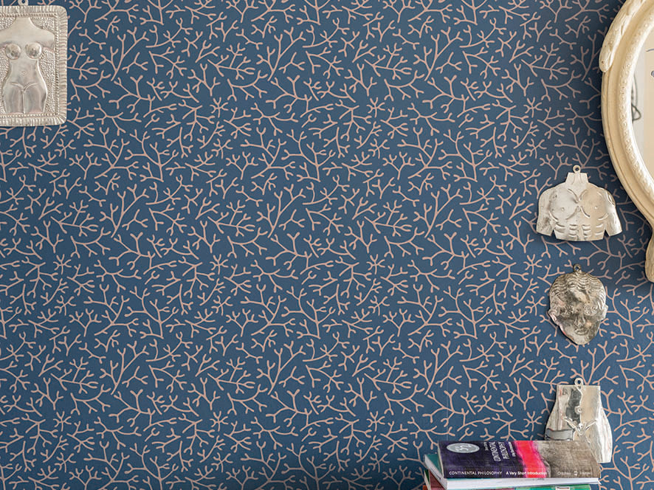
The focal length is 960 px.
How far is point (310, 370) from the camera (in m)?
1.141
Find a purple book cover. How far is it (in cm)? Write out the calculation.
Position in the image: (517, 458)
Endpoints: (438, 455), (596, 461)
Size in the image = √((596 − 438)² + (461 − 455)²) = 158 px
True size ≈ 17.0 cm
Distance = focal length × true size ÷ size in the image = 960 × 17.0 ÷ 158 = 103.3 cm
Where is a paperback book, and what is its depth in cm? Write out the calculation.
Position in the image: (497, 480)
Endpoints: (429, 470), (596, 483)
Size in the image = √((596 − 429)² + (483 − 470)²) = 168 px
True size ≈ 17.6 cm
Distance = focal length × true size ÷ size in the image = 960 × 17.6 ÷ 168 = 100.6 cm
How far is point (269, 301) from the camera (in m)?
1.141
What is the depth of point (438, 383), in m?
1.144
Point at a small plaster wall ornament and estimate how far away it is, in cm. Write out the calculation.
Position in the image: (581, 418)
Endpoints: (559, 384), (609, 462)
Size in the image = √((609 − 559)² + (462 − 384)²) = 93 px
True size ≈ 11.0 cm
Distance = focal length × true size ÷ size in the image = 960 × 11.0 ÷ 93 = 113.5 cm
